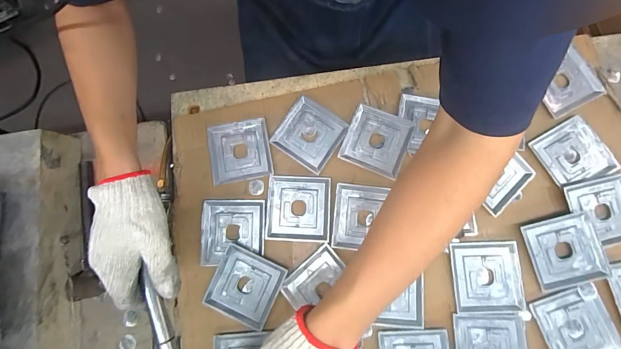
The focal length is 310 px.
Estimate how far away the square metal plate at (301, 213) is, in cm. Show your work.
Opposite edges: (296, 176), (296, 241)
Real size ≈ 9.4 cm
Size in the image = 241 - 176 = 65 px
Distance = focal length · real size / size in the image = 310 · 9.4 / 65 = 44.8 cm
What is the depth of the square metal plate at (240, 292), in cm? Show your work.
Opposite edges: (262, 256), (232, 318)
Real size ≈ 9.5 cm
Size in the image = √((262 - 232)² + (318 - 256)²) = 69 px
Distance = focal length · real size / size in the image = 310 · 9.5 / 69 = 42.7 cm
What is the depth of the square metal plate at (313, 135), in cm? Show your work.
Opposite edges: (326, 108), (292, 158)
Real size ≈ 9.2 cm
Size in the image = √((326 - 292)² + (158 - 108)²) = 60 px
Distance = focal length · real size / size in the image = 310 · 9.2 / 60 = 47.5 cm
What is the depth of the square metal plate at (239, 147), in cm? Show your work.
Opposite edges: (209, 156), (269, 147)
Real size ≈ 9.1 cm
Size in the image = √((269 - 209)² + (156 - 147)²) = 61 px
Distance = focal length · real size / size in the image = 310 · 9.1 / 61 = 46.2 cm
